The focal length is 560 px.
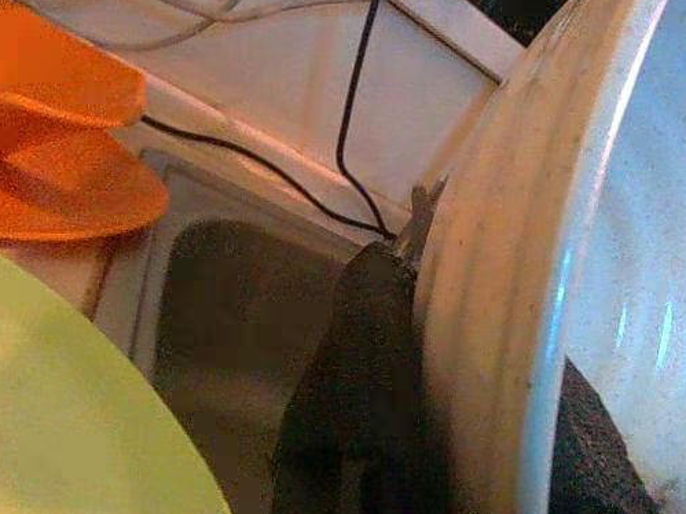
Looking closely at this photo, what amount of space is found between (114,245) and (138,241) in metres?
0.02

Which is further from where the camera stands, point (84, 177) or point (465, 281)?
point (84, 177)

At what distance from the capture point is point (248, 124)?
51.8 cm

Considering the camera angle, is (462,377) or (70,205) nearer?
(462,377)

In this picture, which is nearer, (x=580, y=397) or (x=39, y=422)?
(x=580, y=397)

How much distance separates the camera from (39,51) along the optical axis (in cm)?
34.4

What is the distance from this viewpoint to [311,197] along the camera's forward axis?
1.787 ft

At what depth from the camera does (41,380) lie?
0.19 m

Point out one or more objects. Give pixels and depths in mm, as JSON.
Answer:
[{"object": "bowl", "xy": [644, 250], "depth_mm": 143}]

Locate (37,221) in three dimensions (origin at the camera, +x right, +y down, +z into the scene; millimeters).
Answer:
(-144, -17, 271)

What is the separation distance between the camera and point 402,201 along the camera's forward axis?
1.920 feet

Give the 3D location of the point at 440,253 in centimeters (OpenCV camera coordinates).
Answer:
(1.2, 0.0, 6.9)

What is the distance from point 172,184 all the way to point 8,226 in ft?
0.54

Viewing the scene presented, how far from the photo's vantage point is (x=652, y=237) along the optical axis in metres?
0.14

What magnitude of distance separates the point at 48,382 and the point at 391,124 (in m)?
0.42

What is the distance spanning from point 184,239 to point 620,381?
0.964ft

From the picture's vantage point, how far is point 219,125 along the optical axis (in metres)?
0.51

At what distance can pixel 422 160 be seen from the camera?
566 mm
